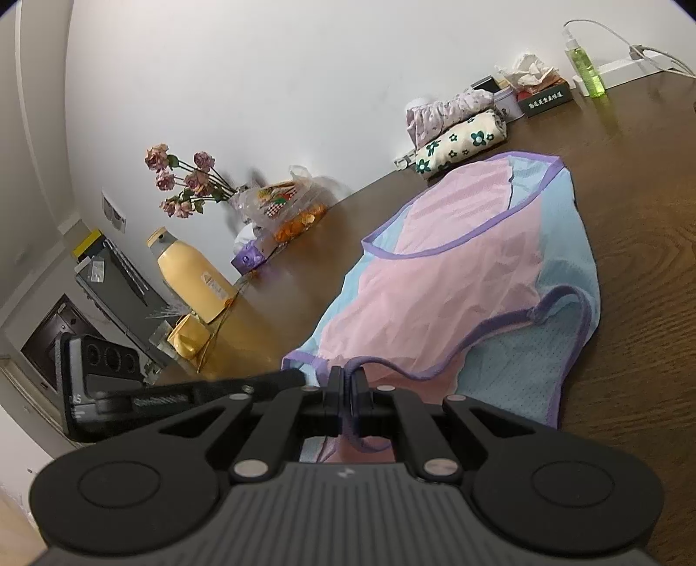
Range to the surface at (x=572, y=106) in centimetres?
About 36.9 cm.
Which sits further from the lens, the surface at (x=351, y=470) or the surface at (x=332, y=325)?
Probably the surface at (x=332, y=325).
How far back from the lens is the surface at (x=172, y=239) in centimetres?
The depth is 85.4 cm.
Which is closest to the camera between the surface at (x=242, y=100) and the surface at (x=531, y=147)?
The surface at (x=531, y=147) is closer.
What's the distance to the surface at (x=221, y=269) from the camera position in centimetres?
It's 168.9 cm away.
